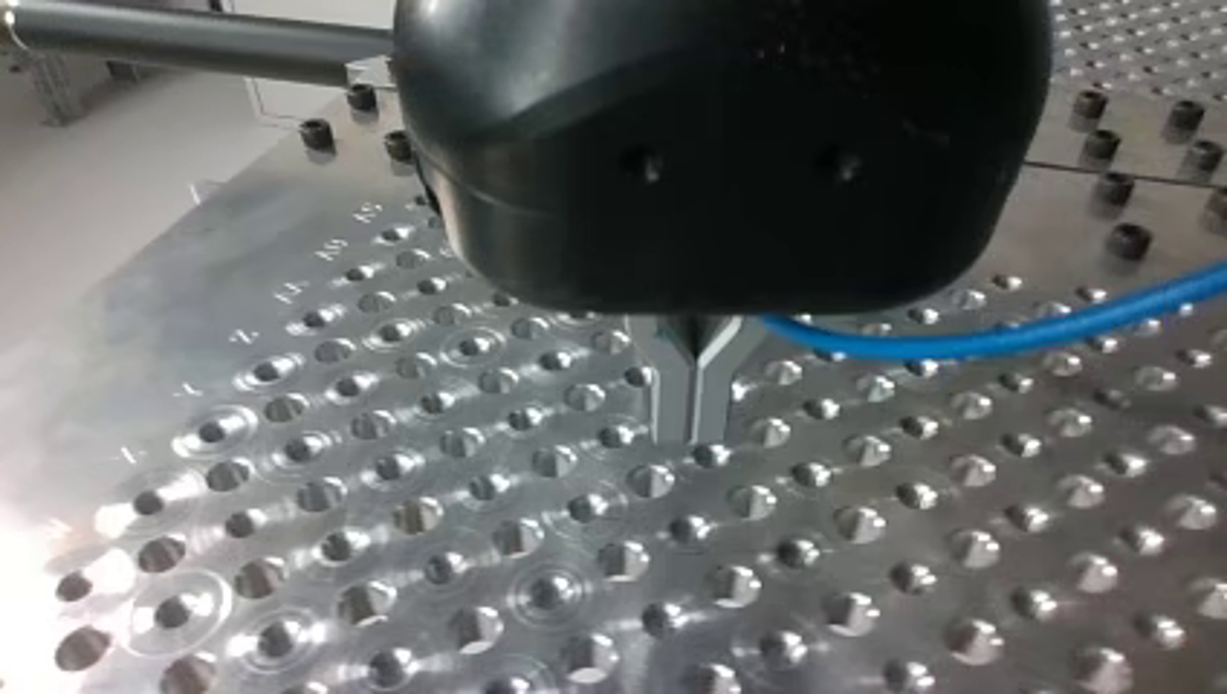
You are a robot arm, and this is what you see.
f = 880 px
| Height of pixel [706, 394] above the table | 23 millimetres. |
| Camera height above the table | 128 millimetres. |
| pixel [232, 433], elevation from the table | 0 millimetres. |
